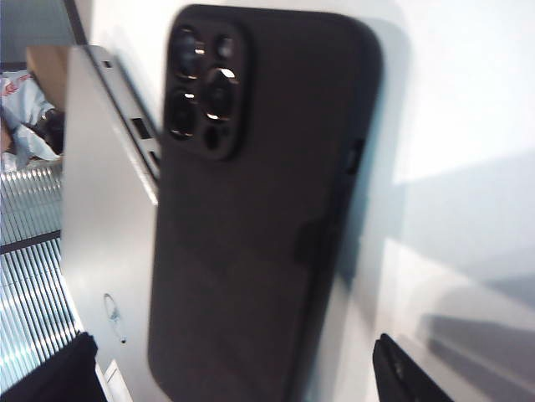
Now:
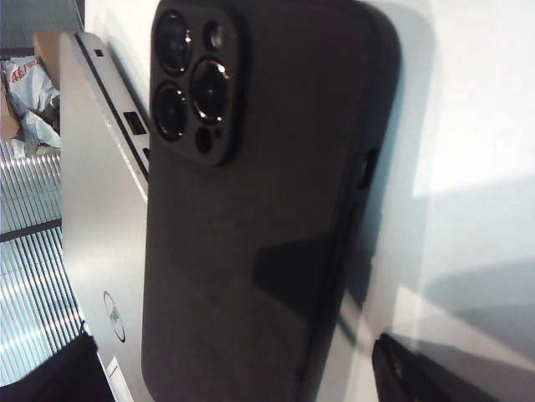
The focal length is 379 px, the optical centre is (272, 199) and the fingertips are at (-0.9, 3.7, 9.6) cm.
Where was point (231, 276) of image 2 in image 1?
[235, 259]
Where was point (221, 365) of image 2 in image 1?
[226, 344]
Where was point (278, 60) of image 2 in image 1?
[280, 67]
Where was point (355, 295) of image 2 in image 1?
[345, 274]
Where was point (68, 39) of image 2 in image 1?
[78, 52]
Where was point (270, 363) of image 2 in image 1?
[272, 336]
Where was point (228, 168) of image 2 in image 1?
[234, 162]
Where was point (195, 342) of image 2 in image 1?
[200, 325]
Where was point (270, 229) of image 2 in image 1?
[271, 213]
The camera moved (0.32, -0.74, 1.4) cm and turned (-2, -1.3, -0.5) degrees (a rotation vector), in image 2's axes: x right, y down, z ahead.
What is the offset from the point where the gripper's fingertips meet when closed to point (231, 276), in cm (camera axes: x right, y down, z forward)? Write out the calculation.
In image 1: (235, 259)
Lens distortion: small
Without the rotation = (235, 259) rotated by (2, 1.3, 0.5) degrees = (243, 245)
Disparity in y = 245 - 276 = -31 px
Pixels from centre = 245 - 199 = 46 px
Depth = (focal length * move down - pixels from centre * move ahead) / disparity = (379 * (-0.74) - 46 * 1.4) / (-31) = (-280.46 - 64.4) / (-31) = -344.86 / (-31) = 11.1 cm
Right of the camera = (x - centre x) * depth / focal length = (231 - 272) * 11.1 / 379 = -1.2 cm
Down from the camera = (y - centre y) * depth / focal length = (276 - 199) * 11.1 / 379 = 2.3 cm
Offset = (right, down, depth) - fingertips = (-1.2, 2.3, 11.1) - (-0.9, 3.7, 9.6) = (-0.3, -1.4, 1.5) cm
Between the fingers? no
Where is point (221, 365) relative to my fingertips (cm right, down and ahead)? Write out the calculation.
In image 1: (226, 344)
Lens distortion: small
Without the rotation = (226, 344) rotated by (2, 1.3, 0.5) degrees = (234, 328)
Disparity in y = 328 - 365 = -37 px
Pixels from centre = 328 - 199 = 129 px
Depth = (focal length * move down - pixels from centre * move ahead) / disparity = (379 * (-0.74) - 129 * 1.4) / (-37) = (-280.46 - 180.6) / (-37) = -461.06 / (-37) = 12.5 cm
Right of the camera = (x - centre x) * depth / focal length = (221 - 272) * 12.5 / 379 = -1.7 cm
Down from the camera = (y - centre y) * depth / focal length = (365 - 199) * 12.5 / 379 = 5.5 cm
Offset = (right, down, depth) - fingertips = (-1.7, 5.5, 12.5) - (-0.9, 3.7, 9.6) = (-0.8, 1.8, 2.9) cm
Between the fingers? no
